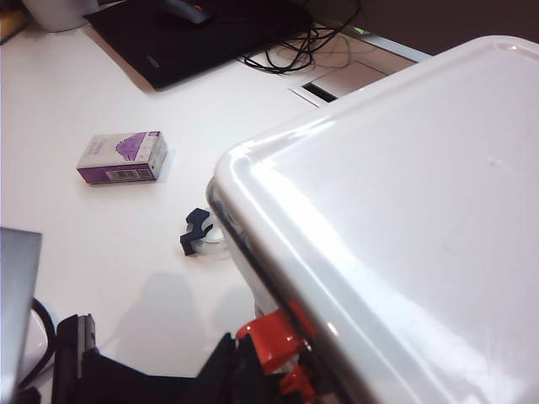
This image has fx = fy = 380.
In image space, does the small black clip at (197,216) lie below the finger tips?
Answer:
No
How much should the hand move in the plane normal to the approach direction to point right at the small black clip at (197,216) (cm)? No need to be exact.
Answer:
Left 6 cm, down 10 cm
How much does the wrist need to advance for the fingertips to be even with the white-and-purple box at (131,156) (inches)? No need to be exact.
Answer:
11 in
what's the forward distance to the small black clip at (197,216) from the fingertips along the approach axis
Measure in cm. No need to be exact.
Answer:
21 cm
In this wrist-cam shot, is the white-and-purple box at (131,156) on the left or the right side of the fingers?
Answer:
Left
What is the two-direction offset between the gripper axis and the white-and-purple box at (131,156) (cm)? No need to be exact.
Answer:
Left 14 cm, down 8 cm
